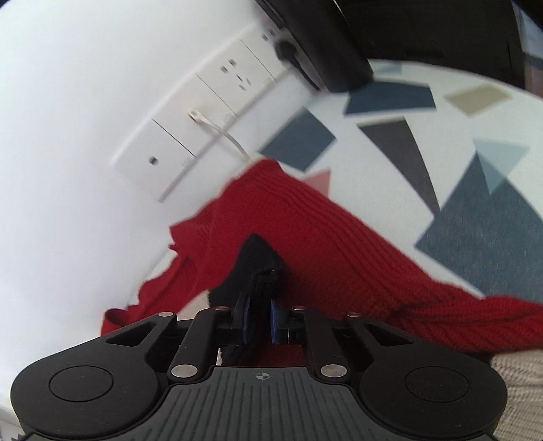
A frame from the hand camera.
- Out of the surface at (42, 256) and the surface at (447, 102), which is closer in?
- the surface at (447, 102)
- what is distance of the surface at (231, 431) to the camera
- 3.9 cm
- Tell me how far it is between the surface at (210, 319) and the surface at (327, 128).
- 29.5 cm
- Could you check if the surface at (210, 319) is closer to the camera than 4 cm? Yes or no?
- no
- Judging by depth only, is the surface at (437, 405) nearer to the viewer than the surface at (411, 310)? Yes or no?
- yes
- So how far away from us is the surface at (327, 128) in this picture?
- 30.1 cm
